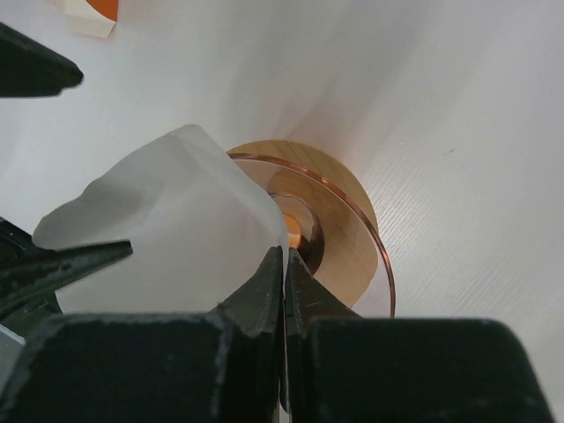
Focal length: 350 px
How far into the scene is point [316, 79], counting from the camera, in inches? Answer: Approximately 12.2in.
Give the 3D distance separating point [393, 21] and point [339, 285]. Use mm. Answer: ~233mm
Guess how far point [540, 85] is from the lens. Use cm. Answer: Depth: 28.9cm.
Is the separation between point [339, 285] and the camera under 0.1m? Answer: no
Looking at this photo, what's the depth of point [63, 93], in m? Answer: Its depth is about 0.345m.
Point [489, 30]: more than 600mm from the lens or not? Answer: no
